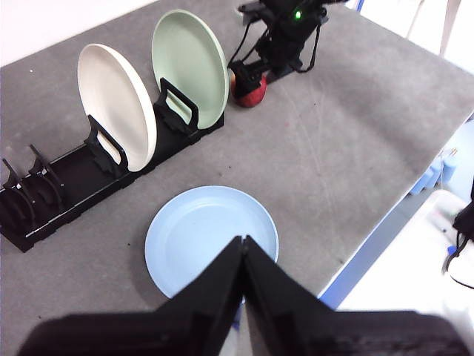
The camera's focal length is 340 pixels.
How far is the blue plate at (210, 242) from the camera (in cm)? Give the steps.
Actual size: about 20.1 cm
Edge pixels: (144, 255), (268, 213)
Size in pixels = sqrt((268 - 144)^2 + (255 - 213)^2) = 131 px
Distance = focal length * actual size / size in pixels = 340 * 20.1 / 131 = 52.2 cm
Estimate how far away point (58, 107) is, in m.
0.675
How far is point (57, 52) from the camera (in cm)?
76.6
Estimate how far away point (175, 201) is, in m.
0.550
